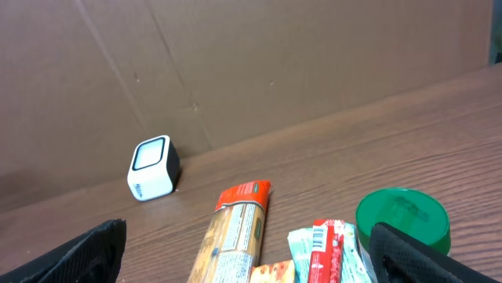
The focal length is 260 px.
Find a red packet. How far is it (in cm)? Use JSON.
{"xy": [323, 231], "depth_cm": 26.9}
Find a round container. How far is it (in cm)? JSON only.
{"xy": [400, 207], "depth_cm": 20.5}
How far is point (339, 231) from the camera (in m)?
0.264
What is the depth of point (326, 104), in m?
0.598
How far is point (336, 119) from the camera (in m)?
0.570
